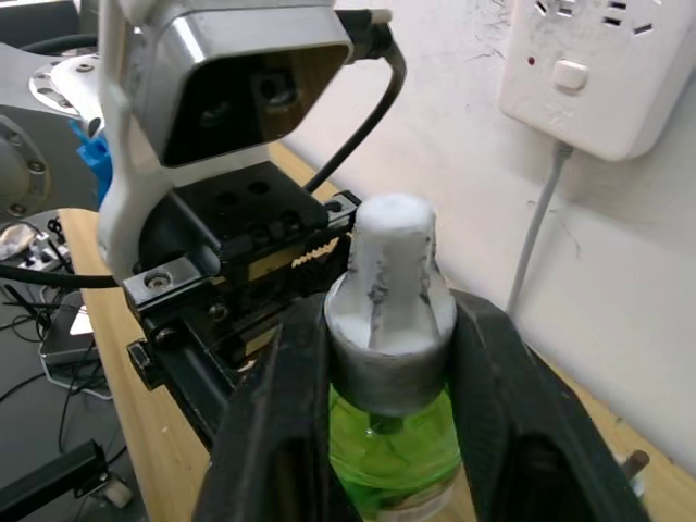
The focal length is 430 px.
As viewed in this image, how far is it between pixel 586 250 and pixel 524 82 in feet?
0.404

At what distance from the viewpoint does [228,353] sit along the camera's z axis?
0.430ft

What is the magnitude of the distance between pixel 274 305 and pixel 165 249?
3.9cm

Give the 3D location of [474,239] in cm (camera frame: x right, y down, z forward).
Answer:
(11.0, -1.6, 36.9)

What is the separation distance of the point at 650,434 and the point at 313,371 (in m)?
0.314

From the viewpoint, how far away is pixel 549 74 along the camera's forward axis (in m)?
0.218

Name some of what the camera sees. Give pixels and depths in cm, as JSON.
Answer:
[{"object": "white cap", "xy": [390, 287], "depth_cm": 7.4}]

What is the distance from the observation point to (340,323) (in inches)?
3.10

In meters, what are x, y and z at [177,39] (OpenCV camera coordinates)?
(-0.033, -0.042, 0.081)

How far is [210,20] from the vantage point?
3.20 inches

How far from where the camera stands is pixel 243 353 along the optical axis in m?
0.135

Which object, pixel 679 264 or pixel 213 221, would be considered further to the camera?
pixel 679 264

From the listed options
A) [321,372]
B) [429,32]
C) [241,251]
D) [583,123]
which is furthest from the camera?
[429,32]

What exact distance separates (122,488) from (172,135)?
40.00 inches

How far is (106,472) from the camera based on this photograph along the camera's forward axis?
33.24 inches

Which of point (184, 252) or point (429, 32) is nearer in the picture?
point (184, 252)

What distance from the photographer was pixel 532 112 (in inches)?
9.27

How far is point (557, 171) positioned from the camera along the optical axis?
268mm
